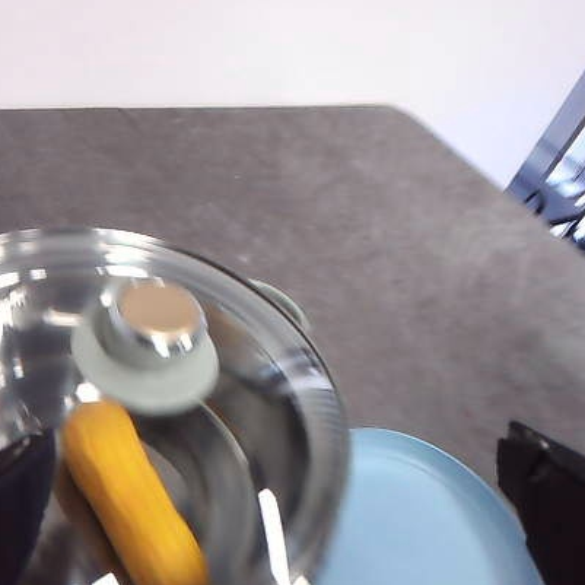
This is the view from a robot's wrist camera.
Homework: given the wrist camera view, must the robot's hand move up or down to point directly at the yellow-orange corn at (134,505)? Down.
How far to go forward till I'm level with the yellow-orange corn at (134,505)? ~152 mm.
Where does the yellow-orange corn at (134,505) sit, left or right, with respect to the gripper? Left.
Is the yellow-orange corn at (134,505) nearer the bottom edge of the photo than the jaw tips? Yes.
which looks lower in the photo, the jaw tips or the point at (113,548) The point at (113,548).
